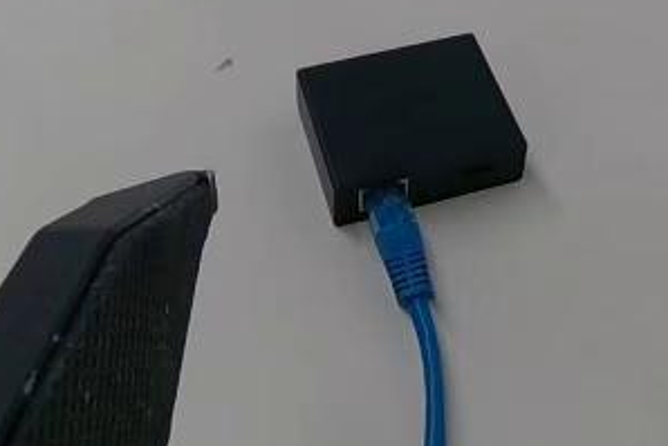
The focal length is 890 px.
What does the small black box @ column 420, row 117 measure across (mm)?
Approx. 55 millimetres.
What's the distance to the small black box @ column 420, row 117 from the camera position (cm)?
Approx. 24.0 centimetres.
